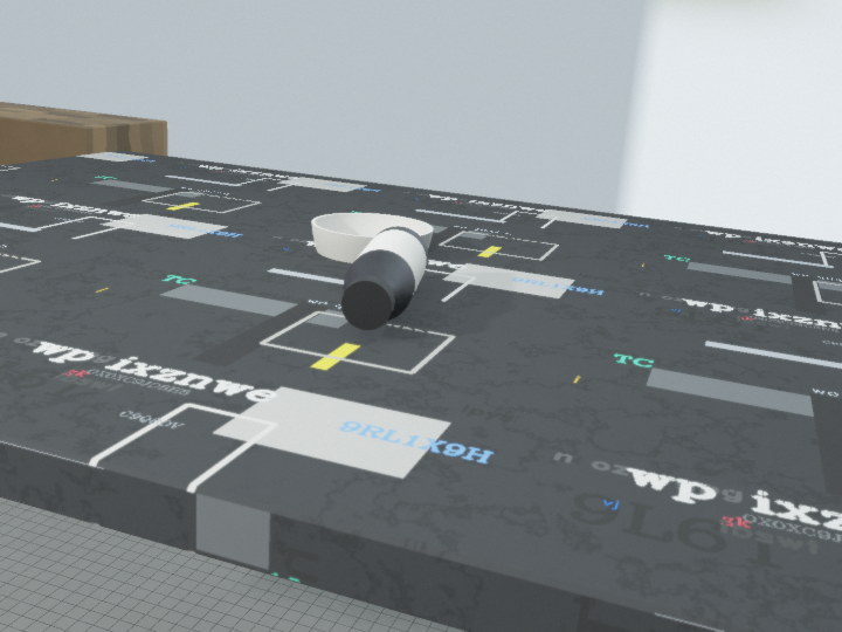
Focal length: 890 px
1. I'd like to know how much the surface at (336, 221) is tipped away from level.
Roughly 81 degrees.
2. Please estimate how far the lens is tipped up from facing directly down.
Roughly 73 degrees.
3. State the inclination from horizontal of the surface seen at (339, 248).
Roughly 77 degrees.
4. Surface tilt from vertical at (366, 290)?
Roughly 0 degrees.
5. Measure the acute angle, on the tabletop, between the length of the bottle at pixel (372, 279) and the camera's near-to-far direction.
Roughly 5 degrees.
